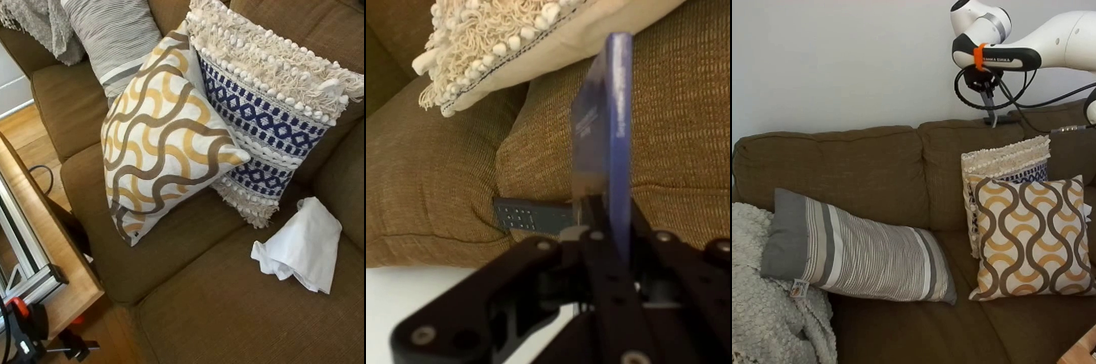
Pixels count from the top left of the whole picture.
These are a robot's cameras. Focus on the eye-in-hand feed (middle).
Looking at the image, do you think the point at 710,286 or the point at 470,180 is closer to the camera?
the point at 710,286

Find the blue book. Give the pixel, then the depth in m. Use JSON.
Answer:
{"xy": [619, 101], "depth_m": 0.133}

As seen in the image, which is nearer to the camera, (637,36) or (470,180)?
(637,36)

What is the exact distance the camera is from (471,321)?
3.45 inches

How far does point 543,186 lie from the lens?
1.579ft

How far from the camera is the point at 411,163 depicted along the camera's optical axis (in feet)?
2.154

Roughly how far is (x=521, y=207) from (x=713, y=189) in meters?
0.236

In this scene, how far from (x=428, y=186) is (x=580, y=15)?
40.8 cm

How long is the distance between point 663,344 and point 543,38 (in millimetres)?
323

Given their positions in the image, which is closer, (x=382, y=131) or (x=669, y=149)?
(x=669, y=149)

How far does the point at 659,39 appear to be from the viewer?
0.369 metres

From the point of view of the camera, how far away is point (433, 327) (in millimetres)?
85

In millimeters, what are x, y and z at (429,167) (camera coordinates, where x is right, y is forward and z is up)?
(-200, 621, 23)

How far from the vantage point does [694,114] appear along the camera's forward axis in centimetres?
34.5

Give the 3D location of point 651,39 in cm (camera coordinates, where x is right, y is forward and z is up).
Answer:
(10.3, 37.5, 14.3)

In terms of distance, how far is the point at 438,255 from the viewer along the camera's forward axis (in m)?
0.697

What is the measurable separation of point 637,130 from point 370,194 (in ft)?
1.954

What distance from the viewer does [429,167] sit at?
0.623m
